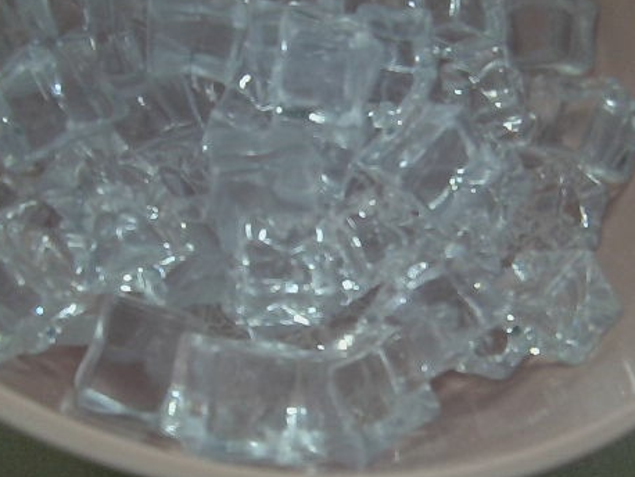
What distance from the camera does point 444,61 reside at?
185mm

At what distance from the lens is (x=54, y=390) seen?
0.10 metres

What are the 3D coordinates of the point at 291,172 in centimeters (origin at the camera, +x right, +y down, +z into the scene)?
(-0.6, -1.6, 15.8)

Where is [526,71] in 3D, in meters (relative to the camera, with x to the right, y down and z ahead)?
(0.060, -0.048, 0.190)

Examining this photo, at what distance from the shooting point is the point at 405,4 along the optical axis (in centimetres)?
19.1

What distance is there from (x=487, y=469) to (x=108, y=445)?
51 millimetres

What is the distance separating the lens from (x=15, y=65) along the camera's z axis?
14.6cm

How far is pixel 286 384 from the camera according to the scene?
0.390 feet

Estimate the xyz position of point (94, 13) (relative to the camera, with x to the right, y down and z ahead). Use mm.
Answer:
(-57, -57, 166)

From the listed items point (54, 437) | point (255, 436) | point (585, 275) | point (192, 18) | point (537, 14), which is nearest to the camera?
point (54, 437)

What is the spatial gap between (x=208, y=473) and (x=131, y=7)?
13.0cm

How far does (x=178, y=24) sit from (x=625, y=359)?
132 millimetres

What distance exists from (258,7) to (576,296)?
10.7 cm

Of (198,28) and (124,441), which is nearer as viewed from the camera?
(124,441)

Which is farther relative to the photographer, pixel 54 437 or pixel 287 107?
pixel 287 107

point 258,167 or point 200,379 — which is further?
point 258,167

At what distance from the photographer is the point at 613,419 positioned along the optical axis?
9.6 cm

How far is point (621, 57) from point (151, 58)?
12.9 centimetres

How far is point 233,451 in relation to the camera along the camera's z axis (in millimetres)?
107

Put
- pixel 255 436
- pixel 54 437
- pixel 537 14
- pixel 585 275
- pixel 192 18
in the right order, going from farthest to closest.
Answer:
pixel 537 14, pixel 192 18, pixel 585 275, pixel 255 436, pixel 54 437

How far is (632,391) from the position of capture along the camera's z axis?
0.339 ft

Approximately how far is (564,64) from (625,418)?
0.12 meters

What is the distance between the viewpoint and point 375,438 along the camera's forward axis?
0.393 feet
